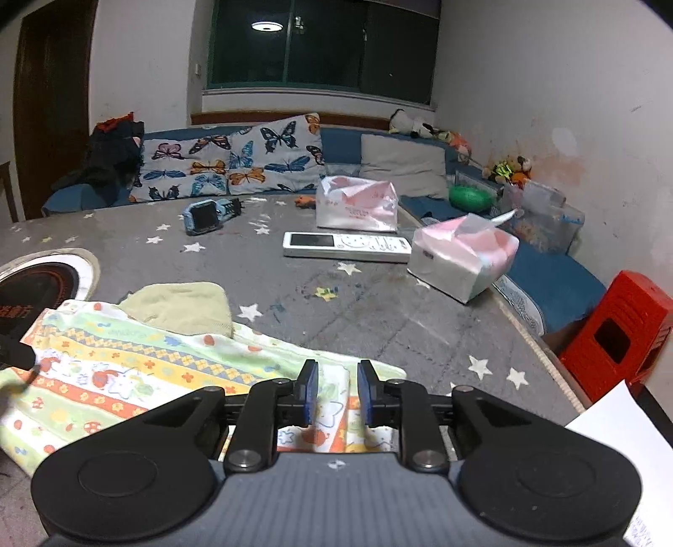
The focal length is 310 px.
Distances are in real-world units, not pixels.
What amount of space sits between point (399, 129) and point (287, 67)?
1.186 m

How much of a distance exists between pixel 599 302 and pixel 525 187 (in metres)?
0.692

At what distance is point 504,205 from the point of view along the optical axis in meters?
1.505

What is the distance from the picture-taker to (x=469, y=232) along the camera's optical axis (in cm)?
30.0

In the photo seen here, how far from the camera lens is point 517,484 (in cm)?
4.2

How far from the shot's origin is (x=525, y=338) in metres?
0.270

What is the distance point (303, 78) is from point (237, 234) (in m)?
2.556

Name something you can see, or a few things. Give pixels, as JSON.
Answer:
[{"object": "wall", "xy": [610, 168]}]

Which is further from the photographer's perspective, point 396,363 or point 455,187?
point 455,187

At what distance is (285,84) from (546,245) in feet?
7.659

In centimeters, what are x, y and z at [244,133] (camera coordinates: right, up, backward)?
(-54.7, 94.2, -164.5)

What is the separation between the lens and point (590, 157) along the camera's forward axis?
1102mm

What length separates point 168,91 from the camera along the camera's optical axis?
152.9cm

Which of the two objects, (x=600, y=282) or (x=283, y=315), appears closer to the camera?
(x=283, y=315)

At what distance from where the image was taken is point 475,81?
1.863 metres

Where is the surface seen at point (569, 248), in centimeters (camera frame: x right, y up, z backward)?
(125.0, 22.7, -132.7)

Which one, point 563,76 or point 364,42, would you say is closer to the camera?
point 563,76

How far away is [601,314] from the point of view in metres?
0.874
